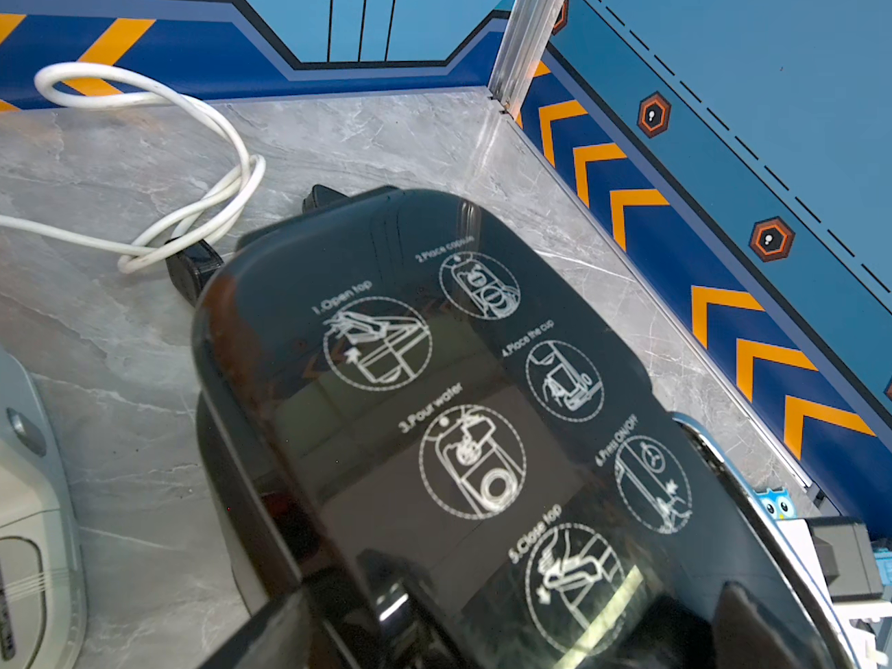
How much should the end effector move right or left, up or down, and forward or back to get to the black machine at (521, 588)? -> 0 centimeters to the right, 1 centimeter up, 0 centimeters back
